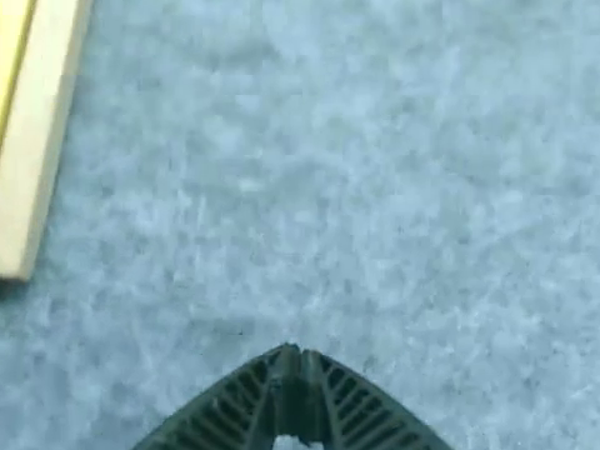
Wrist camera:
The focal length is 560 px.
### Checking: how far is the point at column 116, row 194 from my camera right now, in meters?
Somewhere near 0.141 m.

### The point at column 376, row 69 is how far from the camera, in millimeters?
Roughly 152 mm from the viewpoint.

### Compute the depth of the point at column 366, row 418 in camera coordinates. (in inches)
It's about 3.9 in away.

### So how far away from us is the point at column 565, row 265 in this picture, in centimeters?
It's about 14.4 cm away.

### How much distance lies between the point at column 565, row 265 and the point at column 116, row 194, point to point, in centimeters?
About 11.5 cm.

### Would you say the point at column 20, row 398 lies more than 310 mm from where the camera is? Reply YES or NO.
NO.

